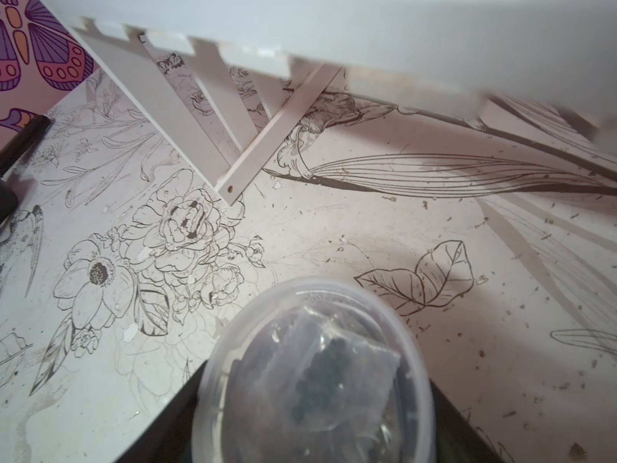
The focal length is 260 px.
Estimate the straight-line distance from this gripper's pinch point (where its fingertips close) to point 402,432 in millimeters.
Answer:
34

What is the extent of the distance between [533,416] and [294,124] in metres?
0.23

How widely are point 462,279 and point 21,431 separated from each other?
0.963 feet

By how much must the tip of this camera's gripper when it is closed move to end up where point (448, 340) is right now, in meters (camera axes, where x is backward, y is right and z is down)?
(-0.039, 0.071, 0.003)

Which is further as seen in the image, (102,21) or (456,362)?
(456,362)

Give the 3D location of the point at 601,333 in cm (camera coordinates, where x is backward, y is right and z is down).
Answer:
(-12.0, 13.7, 4.4)

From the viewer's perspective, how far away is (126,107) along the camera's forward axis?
32.9 centimetres

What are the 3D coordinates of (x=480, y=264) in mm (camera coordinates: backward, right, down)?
(-146, 97, 17)

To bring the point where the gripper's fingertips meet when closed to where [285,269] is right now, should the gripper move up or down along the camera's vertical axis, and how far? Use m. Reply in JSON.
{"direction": "up", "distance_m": 0.026}

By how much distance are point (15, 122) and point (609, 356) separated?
0.71 meters

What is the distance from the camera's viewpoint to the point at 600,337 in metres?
0.12

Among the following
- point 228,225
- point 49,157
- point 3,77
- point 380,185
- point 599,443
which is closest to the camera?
point 599,443

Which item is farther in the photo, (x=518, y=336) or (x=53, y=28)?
(x=53, y=28)

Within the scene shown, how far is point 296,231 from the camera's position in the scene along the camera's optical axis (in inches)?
7.34

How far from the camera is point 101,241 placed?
0.23 meters

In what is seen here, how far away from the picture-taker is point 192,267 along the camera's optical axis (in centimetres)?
19.7

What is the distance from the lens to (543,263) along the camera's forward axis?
138mm

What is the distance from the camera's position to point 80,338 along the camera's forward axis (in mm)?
195

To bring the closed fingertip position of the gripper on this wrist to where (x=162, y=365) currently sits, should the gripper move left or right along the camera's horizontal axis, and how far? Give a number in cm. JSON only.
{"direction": "left", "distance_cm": 9.5}

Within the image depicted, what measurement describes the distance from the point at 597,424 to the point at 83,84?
0.61m

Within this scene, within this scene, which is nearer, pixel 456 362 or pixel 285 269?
pixel 456 362

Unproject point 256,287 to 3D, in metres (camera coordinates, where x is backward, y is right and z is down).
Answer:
(-0.176, -0.035, 0.035)

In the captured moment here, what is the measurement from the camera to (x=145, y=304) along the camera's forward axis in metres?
0.19

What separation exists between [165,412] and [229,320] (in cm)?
9.9

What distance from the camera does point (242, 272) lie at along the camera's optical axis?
18.4 cm

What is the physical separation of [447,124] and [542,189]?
0.242 feet

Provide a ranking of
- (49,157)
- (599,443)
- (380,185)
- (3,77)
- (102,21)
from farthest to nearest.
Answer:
1. (3,77)
2. (49,157)
3. (380,185)
4. (599,443)
5. (102,21)
